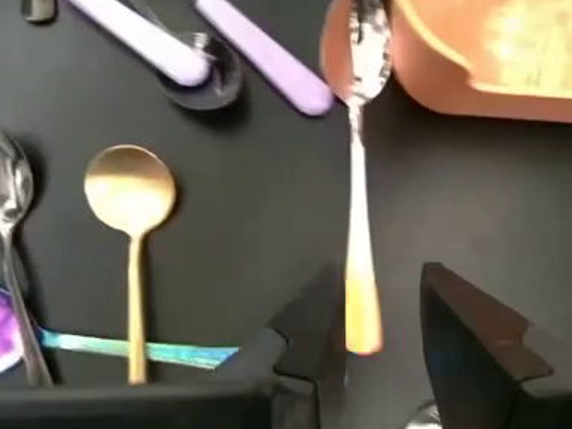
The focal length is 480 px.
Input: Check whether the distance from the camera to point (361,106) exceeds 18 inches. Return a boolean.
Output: False
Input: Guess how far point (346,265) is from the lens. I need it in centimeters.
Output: 23.0
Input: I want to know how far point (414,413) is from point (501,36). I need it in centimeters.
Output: 19.2
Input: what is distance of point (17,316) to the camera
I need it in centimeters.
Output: 22.7
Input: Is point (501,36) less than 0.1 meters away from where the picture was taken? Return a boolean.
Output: False
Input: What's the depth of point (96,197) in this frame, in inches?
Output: 9.3
